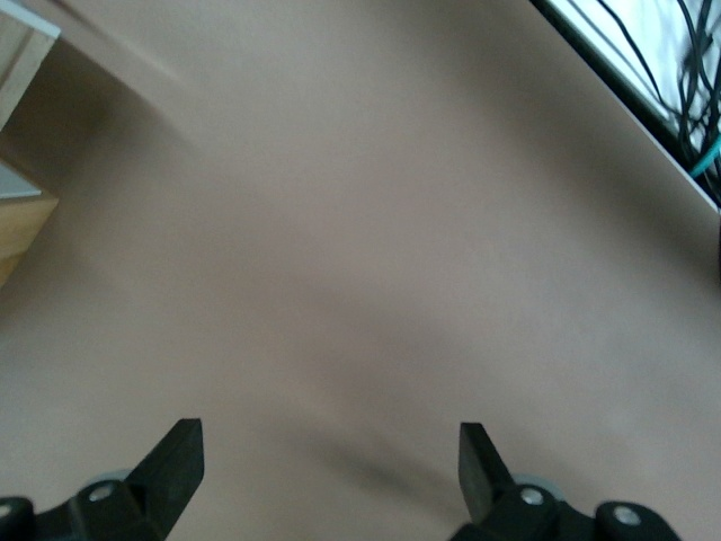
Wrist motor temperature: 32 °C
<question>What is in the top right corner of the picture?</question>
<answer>A tangle of dark cables</answer>
<question>How far is point (349, 267) from where the picture was taken (millimeters)?</question>
<answer>522</answer>
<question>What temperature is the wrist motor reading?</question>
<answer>32 °C</answer>
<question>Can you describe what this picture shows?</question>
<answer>Two black gripper fingers point over a mostly bare beige surface, with pale wooden pieces at the upper left and dark cables at the upper right.</answer>
<question>In this picture, how far from the camera is point (630, 406) (millimeters)?</question>
<answer>591</answer>
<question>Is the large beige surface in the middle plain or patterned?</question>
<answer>Plain, with soft shadows</answer>
<question>Need the farther of the point at (23, 225) and point (628, 173) from the camera.</question>
<answer>point (628, 173)</answer>
